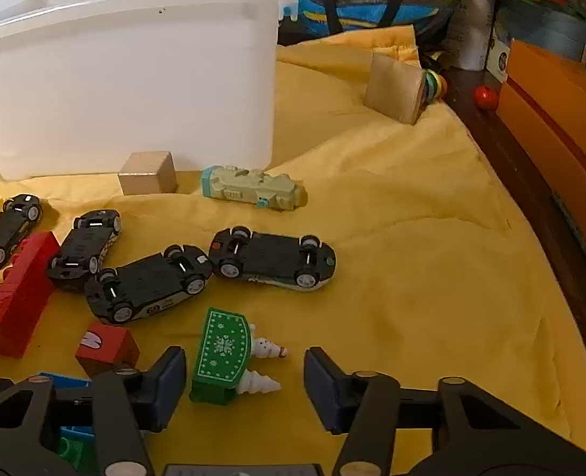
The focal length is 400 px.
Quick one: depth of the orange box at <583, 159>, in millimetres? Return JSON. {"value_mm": 274}
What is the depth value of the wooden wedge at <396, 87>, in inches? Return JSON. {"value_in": 14.4}
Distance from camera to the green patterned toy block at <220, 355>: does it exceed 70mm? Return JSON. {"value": true}
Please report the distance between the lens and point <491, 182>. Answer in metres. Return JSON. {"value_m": 0.284}
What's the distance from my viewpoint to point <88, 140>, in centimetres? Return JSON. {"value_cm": 25.8}
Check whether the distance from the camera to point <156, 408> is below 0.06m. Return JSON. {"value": false}
